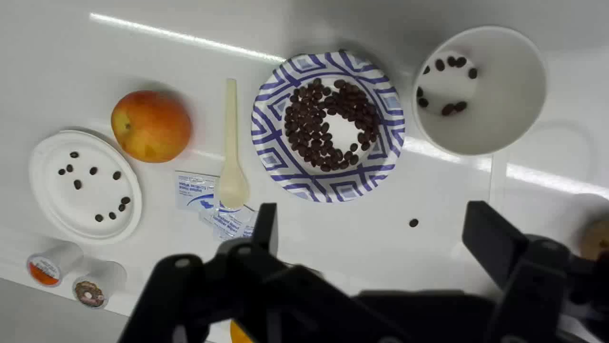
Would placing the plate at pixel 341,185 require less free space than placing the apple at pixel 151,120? no
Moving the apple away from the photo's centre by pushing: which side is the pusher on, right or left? right
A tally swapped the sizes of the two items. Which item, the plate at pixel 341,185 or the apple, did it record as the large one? the apple
